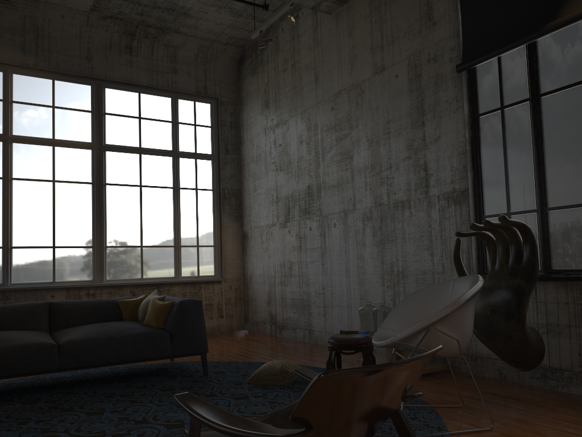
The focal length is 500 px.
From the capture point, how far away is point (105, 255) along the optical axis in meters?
8.23

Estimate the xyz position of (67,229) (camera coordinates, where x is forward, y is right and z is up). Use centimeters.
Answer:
(796, -353, 9)

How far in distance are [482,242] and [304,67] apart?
410cm

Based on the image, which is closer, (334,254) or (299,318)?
(334,254)

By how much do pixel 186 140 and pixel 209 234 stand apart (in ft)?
5.77

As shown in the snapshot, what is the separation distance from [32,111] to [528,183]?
7117 mm

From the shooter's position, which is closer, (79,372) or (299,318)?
(79,372)

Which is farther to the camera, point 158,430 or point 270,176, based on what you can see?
point 270,176

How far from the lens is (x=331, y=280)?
7.08 m

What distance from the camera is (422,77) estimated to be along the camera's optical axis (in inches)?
223

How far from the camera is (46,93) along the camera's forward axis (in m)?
7.95

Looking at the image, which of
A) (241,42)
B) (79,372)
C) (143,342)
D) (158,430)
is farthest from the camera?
(241,42)

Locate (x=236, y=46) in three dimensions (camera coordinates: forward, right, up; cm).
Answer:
(940, -101, 350)

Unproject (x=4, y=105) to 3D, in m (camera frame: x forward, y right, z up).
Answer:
(7.61, -4.33, 1.95)

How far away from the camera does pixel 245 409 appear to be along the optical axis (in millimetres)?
4053

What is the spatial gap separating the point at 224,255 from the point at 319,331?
2.75 meters

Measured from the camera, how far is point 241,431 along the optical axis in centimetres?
183

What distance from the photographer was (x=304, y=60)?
7690mm

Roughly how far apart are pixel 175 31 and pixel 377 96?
4292 millimetres

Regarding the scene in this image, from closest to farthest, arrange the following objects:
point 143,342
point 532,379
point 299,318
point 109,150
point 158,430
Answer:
1. point 158,430
2. point 532,379
3. point 143,342
4. point 299,318
5. point 109,150

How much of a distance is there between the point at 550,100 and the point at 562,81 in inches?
7.1

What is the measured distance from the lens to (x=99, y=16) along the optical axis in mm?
8103

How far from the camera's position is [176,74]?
9.04m
